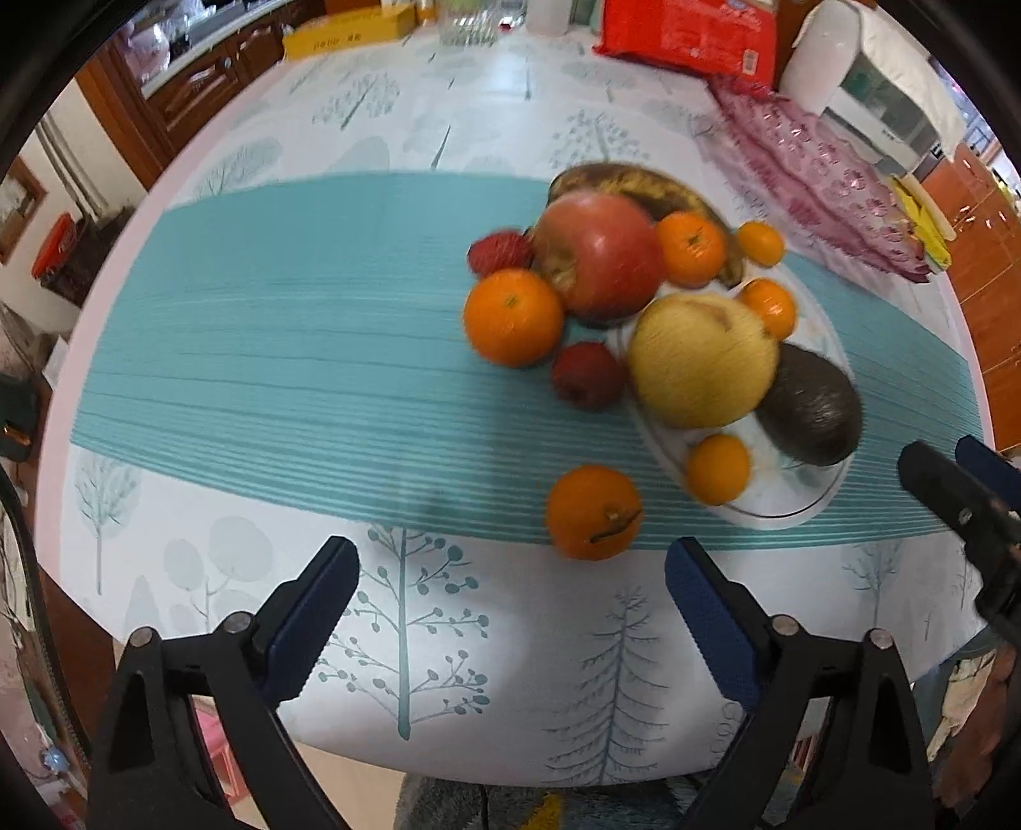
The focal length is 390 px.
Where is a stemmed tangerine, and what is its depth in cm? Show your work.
Position in the image: (594, 513)
Edges: (545, 510), (643, 515)
Size in pixels = sqrt((643 - 545)**2 + (515 - 510)**2) = 98 px
Actual size ~ 3.8 cm
Distance = focal length * actual size / size in pixels = 390 * 3.8 / 98 = 15.1 cm
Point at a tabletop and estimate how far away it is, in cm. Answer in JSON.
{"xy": [255, 358], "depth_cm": 18.5}
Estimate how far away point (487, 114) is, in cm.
25.2
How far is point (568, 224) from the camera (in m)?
0.151
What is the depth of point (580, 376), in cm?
16.6
